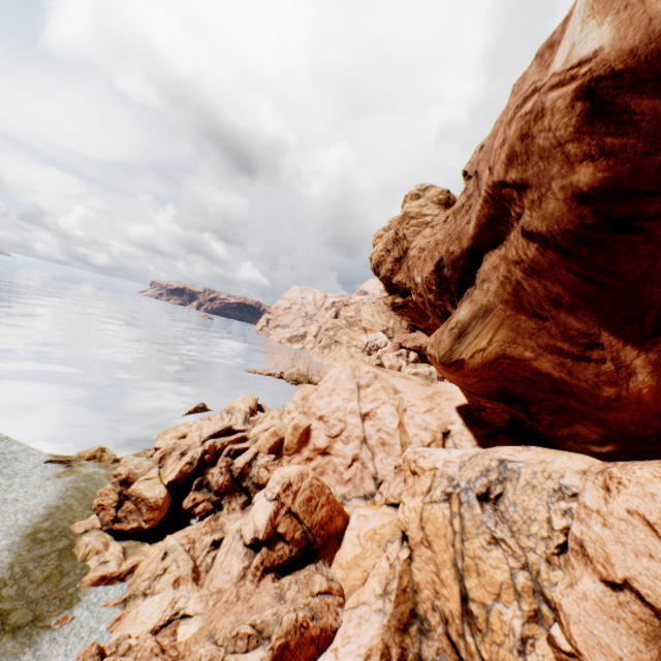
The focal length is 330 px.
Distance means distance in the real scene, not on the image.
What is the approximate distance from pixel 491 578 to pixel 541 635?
1.42 metres

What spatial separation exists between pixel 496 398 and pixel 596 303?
5.36 metres

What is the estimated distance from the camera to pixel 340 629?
11.4 meters

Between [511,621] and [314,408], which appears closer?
[511,621]

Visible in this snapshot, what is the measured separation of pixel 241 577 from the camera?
12.3m

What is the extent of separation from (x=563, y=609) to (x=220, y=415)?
2038 cm

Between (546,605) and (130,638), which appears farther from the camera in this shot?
(130,638)

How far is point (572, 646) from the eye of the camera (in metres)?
7.55

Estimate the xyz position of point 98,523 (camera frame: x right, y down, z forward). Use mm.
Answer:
(-10814, 8984, 15414)

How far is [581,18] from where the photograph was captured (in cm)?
714

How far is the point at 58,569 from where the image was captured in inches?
509

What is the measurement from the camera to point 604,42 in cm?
683

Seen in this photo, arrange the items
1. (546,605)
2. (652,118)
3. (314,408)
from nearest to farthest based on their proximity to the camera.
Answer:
(652,118) → (546,605) → (314,408)

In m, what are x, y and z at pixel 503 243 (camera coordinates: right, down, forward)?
(5.52, -2.79, 10.55)

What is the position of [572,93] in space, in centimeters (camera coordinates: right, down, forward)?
(543, -531, 741)

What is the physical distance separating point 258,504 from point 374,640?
19.9 ft

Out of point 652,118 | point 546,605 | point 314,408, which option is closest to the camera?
point 652,118

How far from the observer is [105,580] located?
13094 millimetres

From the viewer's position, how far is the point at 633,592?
7070 millimetres

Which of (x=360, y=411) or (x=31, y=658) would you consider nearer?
(x=31, y=658)

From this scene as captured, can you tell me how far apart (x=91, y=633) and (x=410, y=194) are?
64.4 metres

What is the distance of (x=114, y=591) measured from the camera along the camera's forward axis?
1295cm

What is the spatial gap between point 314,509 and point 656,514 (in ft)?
35.7
